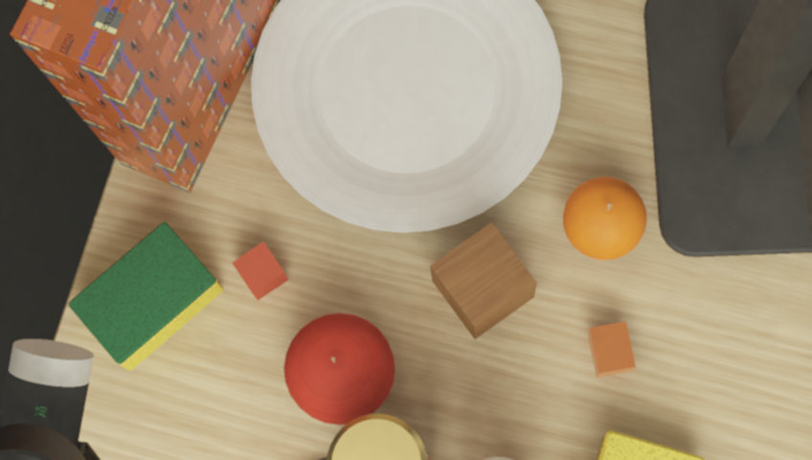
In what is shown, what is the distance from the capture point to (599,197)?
3.362 feet

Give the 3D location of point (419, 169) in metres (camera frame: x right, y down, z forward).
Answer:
(0.011, -0.047, 1.090)

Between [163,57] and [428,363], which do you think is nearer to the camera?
[163,57]

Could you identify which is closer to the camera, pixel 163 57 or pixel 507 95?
pixel 163 57

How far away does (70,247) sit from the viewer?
6.179ft

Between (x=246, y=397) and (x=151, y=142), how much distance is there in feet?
0.693

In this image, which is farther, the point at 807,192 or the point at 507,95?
the point at 507,95

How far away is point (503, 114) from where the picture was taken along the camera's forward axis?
3.588 feet

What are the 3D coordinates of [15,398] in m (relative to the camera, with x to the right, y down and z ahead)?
(-0.216, 0.093, 0.787)

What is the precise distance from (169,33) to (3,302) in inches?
34.38

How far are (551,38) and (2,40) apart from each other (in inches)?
26.94

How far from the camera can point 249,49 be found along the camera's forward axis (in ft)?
3.603

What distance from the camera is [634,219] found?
1.025m

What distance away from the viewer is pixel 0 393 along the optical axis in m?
1.766

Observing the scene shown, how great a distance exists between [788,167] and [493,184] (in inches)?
8.74

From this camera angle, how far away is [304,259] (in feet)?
3.548

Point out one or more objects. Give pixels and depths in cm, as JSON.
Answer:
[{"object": "block", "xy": [611, 349], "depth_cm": 103.2}]

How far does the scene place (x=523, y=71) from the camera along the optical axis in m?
1.096
